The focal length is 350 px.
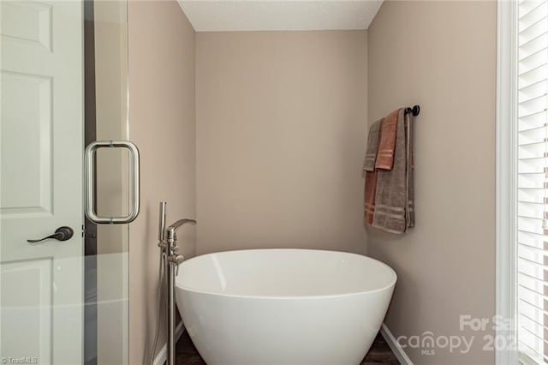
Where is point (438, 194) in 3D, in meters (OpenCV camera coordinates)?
(0.79, 0.06, 1.67)

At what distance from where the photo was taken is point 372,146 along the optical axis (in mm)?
2373

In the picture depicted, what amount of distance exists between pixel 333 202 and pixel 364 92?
0.95 m

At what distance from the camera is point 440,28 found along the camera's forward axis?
1.64 metres

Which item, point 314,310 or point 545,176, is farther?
point 314,310

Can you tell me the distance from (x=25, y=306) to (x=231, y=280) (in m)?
1.75

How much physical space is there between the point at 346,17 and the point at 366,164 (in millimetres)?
1184

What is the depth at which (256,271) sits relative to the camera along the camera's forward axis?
263cm

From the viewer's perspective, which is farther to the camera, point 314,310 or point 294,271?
point 294,271

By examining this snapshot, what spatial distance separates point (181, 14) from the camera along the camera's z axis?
253 cm

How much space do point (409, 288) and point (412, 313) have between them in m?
0.14

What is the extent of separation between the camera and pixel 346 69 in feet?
9.56

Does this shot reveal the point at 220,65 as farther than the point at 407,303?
Yes

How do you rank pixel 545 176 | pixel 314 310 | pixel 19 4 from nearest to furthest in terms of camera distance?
1. pixel 19 4
2. pixel 545 176
3. pixel 314 310

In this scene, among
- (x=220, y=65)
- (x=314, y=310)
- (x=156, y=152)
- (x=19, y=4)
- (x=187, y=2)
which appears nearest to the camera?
(x=19, y=4)

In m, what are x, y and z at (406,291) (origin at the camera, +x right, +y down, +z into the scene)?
(0.79, 0.66, 2.10)

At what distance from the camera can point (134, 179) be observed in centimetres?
106

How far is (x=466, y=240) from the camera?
56.7 inches

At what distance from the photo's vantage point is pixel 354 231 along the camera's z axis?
9.59 feet

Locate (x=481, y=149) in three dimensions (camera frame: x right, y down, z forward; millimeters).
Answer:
(789, -125, 1325)

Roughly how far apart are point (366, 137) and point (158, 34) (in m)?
1.76

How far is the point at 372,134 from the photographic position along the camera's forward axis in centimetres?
240

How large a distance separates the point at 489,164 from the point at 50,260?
1.45 meters
